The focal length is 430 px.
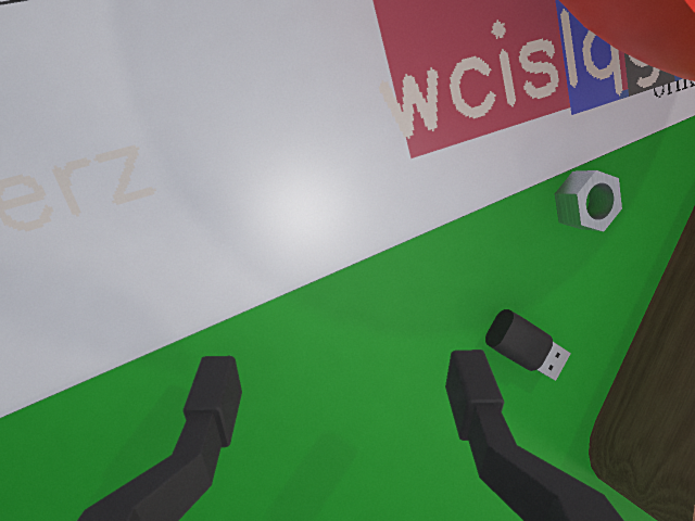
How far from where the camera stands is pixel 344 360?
13.8 centimetres

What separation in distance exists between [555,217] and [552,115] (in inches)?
1.42

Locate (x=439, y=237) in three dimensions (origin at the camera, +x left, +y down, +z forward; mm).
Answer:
(-30, -8, 142)

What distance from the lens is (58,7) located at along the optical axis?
10.0 cm

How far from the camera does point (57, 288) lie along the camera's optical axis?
0.109 meters

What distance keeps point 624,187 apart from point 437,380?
0.344ft

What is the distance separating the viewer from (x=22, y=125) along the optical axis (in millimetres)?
101

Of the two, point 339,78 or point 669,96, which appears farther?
point 669,96

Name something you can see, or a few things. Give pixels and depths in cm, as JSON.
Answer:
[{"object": "USB stick", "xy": [526, 344], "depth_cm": 15.1}, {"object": "nut", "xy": [597, 204], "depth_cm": 15.8}]

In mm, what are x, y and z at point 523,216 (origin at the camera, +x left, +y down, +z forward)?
(-63, -16, 153)

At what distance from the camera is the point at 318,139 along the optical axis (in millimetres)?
125

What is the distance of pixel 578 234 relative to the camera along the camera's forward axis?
162 millimetres

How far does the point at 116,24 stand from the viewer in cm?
10.4

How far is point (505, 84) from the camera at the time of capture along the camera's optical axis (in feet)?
0.467

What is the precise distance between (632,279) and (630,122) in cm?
6.2

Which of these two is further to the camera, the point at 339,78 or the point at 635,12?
the point at 339,78

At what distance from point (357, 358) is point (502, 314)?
5.5 centimetres
